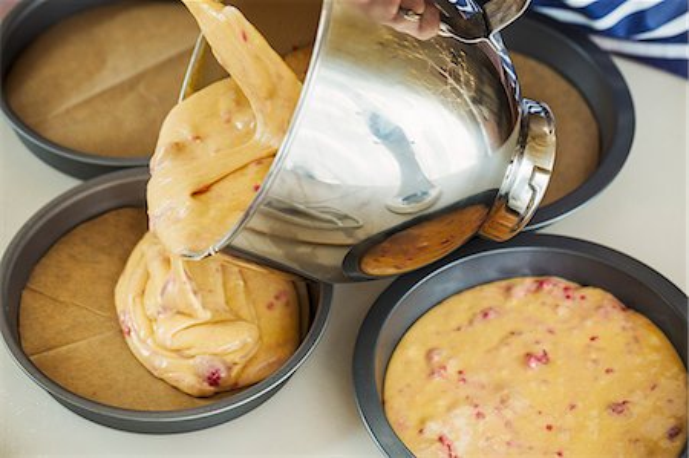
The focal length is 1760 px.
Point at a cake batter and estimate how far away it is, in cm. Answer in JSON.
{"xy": [205, 319], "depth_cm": 115.1}
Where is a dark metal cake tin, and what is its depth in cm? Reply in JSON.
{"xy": [591, 89], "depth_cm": 131.6}
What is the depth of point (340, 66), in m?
0.99
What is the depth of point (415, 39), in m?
1.03
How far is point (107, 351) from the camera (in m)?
1.18
